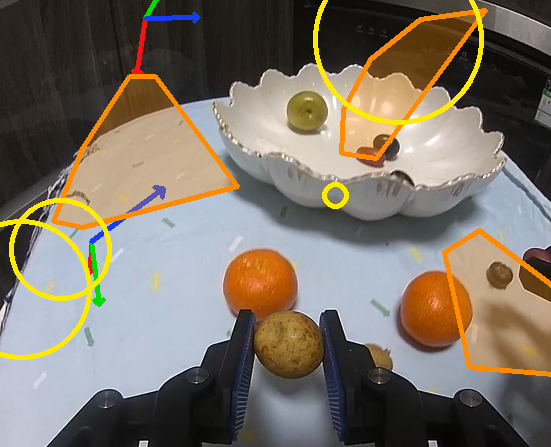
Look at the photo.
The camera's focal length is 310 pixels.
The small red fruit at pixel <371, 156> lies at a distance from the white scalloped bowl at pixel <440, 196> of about 4.5 inches.
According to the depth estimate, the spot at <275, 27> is 24.6 inches from the camera.
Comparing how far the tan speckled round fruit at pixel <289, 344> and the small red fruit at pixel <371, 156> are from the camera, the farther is the small red fruit.
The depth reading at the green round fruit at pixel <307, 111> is 12.9 inches.
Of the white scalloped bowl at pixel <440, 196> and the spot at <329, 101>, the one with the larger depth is the spot at <329, 101>.
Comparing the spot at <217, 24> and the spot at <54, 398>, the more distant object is the spot at <217, 24>.
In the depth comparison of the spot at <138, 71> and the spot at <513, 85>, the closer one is the spot at <513, 85>.
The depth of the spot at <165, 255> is 8.7 inches.
